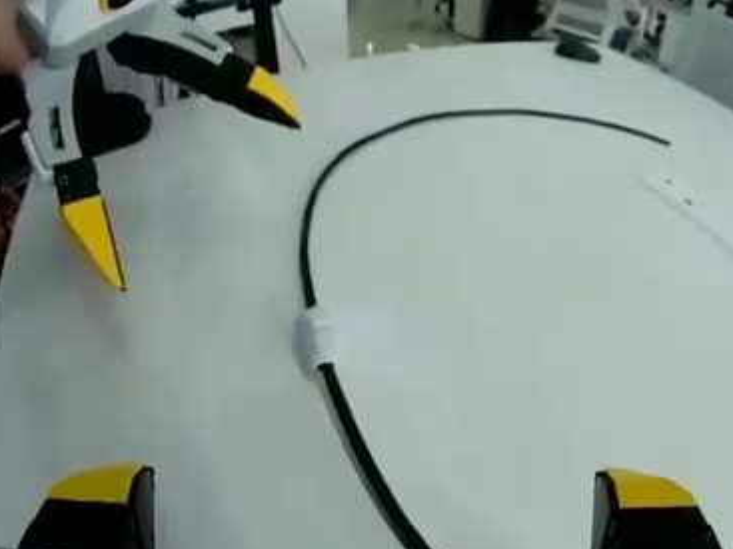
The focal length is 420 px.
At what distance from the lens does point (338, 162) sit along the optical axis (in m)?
0.367

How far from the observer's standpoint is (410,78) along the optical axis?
1.774 feet

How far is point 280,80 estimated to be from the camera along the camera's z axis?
559mm

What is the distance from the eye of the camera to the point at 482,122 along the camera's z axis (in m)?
0.434

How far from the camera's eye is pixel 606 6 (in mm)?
1997

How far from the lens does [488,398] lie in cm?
19.9

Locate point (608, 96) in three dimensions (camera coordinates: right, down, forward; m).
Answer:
(0.376, -0.273, 0.535)

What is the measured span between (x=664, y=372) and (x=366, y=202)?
0.242m

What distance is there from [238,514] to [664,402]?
225mm

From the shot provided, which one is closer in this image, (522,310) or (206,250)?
(522,310)

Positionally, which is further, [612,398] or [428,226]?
[428,226]

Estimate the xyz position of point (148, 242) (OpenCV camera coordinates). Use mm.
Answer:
(-167, -24, 295)

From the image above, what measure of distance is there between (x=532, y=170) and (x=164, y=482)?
0.367 metres

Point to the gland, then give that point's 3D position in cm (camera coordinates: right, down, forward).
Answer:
(318, 340), at (-2.5, 3.5, 22.2)

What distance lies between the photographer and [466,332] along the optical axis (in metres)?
0.229

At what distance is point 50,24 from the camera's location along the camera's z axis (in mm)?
132

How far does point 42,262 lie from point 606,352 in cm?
42.1

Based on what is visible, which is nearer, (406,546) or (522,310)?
(406,546)
